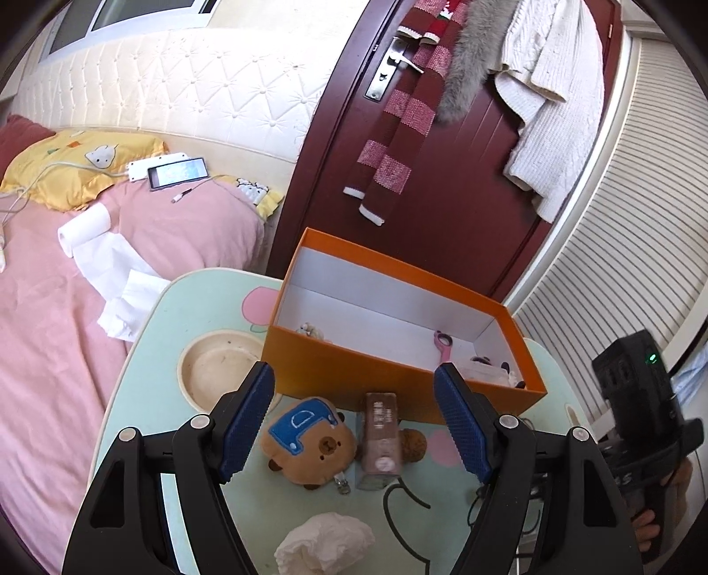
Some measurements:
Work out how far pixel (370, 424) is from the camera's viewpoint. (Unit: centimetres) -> Relative to the camera, pixel (370, 424) sits at a depth of 15 cm.
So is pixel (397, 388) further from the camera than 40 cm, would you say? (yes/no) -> no
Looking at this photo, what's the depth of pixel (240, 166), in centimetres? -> From where the picture was taken, pixel (240, 166) is about 63 cm away.
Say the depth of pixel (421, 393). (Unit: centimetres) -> In camera coordinates, pixel (421, 393) has a depth of 17 cm.
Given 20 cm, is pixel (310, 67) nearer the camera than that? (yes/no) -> no
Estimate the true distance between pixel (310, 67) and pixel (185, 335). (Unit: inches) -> Pixel (310, 67) and pixel (185, 335) sit about 26 in from each other.
